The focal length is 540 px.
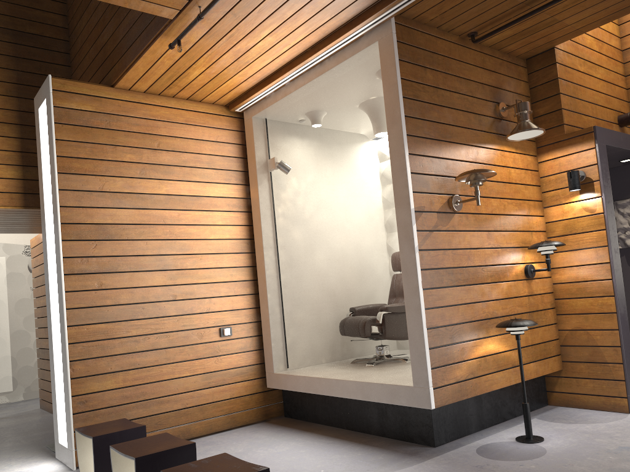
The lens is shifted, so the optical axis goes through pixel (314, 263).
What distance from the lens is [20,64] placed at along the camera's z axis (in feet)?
17.3

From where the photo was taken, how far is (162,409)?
459cm

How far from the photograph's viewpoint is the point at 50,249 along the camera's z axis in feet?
14.6

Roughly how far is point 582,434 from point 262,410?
2.74 m

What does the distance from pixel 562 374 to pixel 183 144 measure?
3.92 metres

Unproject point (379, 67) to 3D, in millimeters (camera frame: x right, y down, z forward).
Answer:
(520, -1567, 4366)

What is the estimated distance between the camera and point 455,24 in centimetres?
406

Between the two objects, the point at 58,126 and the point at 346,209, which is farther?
the point at 346,209

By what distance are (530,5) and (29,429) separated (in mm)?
6191

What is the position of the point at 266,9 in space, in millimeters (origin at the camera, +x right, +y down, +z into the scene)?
(-324, -1682, 3610)

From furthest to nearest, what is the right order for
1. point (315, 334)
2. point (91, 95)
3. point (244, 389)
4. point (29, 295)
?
point (29, 295), point (315, 334), point (244, 389), point (91, 95)

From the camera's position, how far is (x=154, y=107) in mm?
4832

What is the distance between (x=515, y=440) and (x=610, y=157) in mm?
2829

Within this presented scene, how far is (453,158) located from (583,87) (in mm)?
1809

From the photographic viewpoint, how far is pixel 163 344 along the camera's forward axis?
4649mm

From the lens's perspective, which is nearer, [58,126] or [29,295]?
[58,126]

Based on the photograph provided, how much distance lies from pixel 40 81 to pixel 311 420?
4.22m

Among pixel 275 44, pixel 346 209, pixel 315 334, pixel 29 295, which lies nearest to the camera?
pixel 275 44

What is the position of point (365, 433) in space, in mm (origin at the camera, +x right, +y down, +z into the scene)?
(411, 1382, 4416)

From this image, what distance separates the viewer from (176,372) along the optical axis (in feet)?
15.4

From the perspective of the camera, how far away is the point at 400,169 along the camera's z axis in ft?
12.3

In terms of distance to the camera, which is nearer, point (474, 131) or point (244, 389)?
point (474, 131)

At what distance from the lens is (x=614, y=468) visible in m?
3.14
